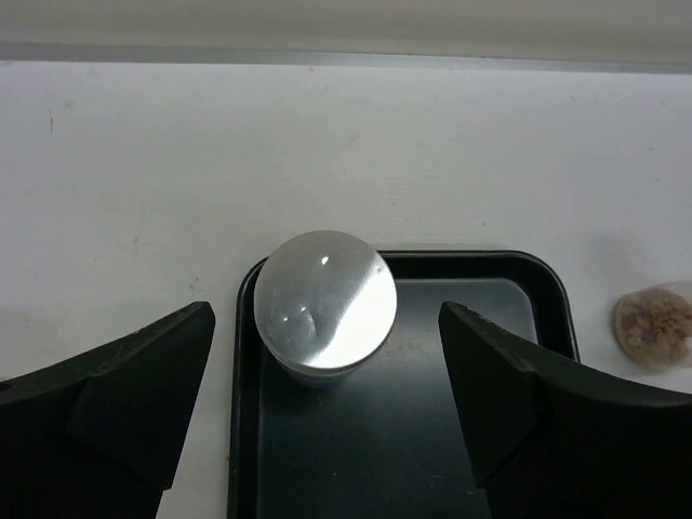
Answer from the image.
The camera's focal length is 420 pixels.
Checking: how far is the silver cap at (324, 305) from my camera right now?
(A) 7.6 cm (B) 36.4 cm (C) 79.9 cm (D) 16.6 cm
D
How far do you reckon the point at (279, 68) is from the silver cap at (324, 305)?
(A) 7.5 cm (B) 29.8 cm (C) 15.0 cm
B
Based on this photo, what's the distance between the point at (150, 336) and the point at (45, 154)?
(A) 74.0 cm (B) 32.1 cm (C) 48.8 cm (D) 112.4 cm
B
